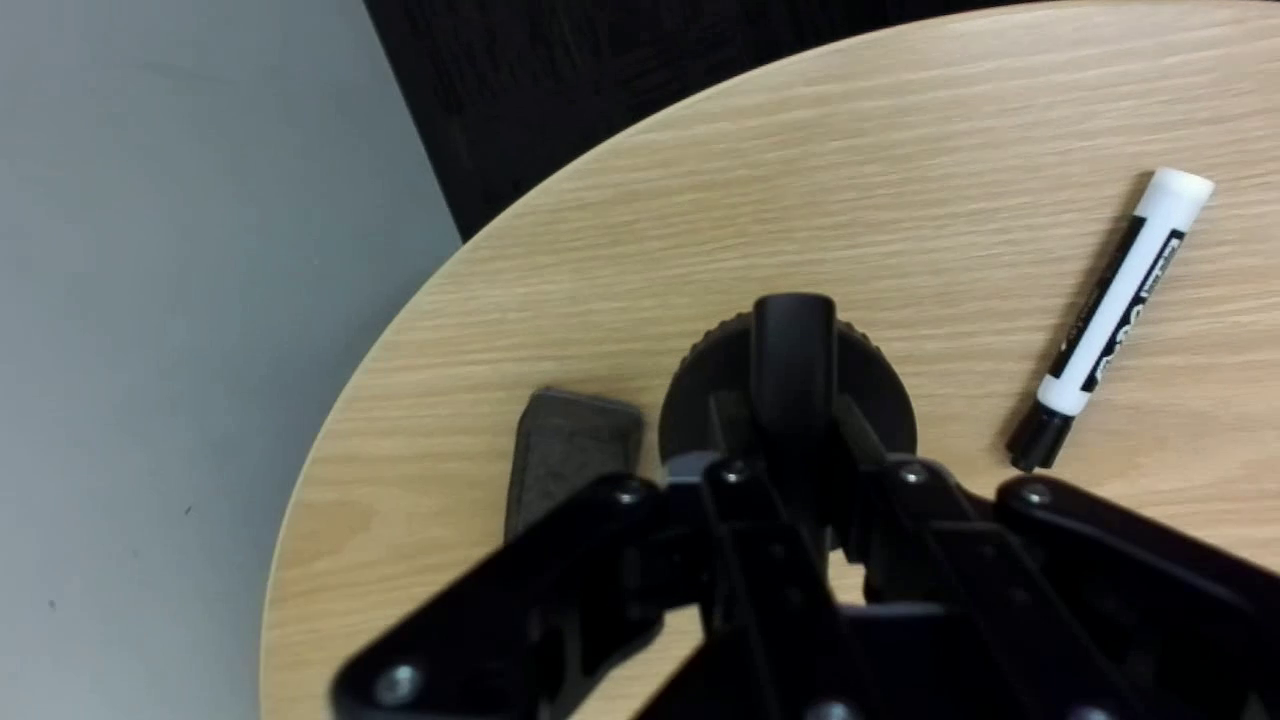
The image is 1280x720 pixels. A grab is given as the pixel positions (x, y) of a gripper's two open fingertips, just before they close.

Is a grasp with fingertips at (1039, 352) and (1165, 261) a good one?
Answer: No

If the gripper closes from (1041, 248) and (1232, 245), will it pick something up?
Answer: Yes

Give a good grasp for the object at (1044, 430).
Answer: [[1043, 305], [1139, 341]]

